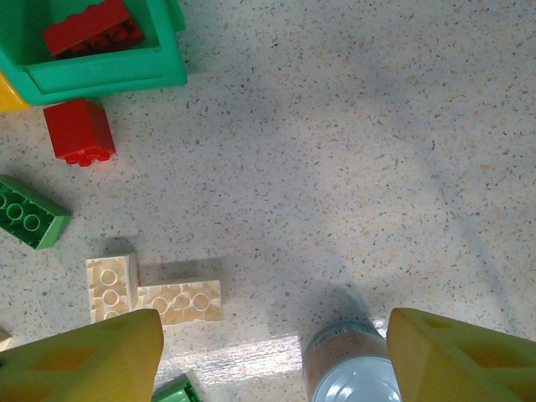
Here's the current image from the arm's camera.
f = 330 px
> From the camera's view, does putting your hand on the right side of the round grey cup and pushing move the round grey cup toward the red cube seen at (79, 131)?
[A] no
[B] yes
B
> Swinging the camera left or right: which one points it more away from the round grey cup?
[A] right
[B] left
B
